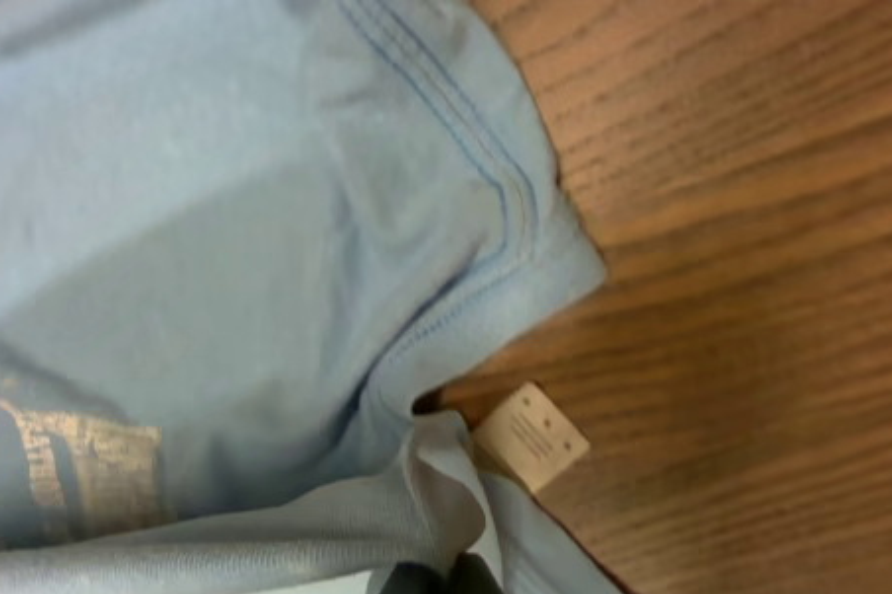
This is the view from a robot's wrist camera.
- narrower than 5.5 centimetres, the small white tag at <527, 435>?
- Yep.
